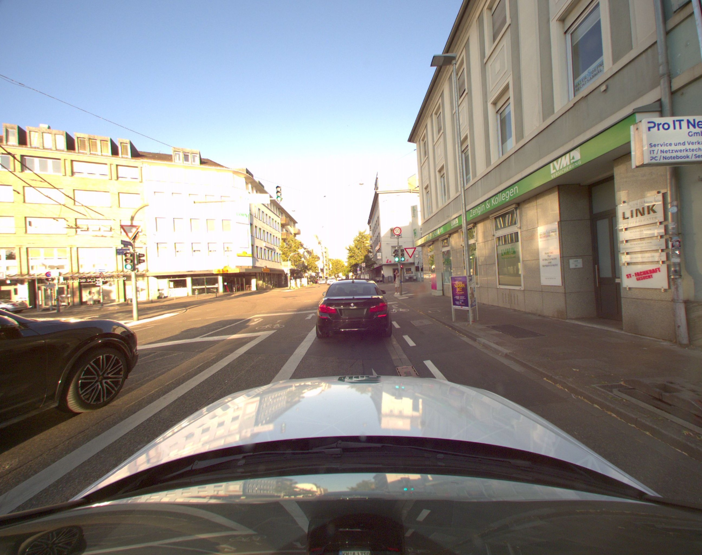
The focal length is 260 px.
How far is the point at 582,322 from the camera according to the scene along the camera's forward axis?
19.4 ft

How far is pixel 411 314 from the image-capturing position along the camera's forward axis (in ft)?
31.2

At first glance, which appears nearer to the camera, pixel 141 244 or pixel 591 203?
pixel 591 203

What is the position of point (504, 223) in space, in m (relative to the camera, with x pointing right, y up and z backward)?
(5.31, 1.86, -9.41)

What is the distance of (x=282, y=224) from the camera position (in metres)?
55.2

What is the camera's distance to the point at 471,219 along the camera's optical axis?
10232 millimetres

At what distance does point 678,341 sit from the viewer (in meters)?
4.09

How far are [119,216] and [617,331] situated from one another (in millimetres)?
41600

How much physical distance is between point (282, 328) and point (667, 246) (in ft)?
27.9

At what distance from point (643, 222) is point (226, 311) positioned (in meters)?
15.2

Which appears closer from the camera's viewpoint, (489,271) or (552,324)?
(552,324)

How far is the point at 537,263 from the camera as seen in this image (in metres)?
7.27

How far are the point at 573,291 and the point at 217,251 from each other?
36.5 metres

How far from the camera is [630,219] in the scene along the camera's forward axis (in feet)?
15.5

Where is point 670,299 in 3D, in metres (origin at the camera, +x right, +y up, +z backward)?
(4.91, -0.36, -4.10)

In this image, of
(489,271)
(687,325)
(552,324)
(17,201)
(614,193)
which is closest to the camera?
(687,325)

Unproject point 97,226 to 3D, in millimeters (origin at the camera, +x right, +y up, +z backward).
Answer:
(-29000, 5496, -29524)

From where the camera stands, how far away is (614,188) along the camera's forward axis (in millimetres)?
5011

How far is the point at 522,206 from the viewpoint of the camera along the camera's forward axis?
7764mm

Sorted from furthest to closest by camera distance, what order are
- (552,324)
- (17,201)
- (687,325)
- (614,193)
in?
(17,201)
(552,324)
(614,193)
(687,325)

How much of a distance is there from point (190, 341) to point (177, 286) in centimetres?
3496

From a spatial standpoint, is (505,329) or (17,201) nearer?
(505,329)

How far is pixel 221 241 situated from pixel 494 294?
34.0 metres
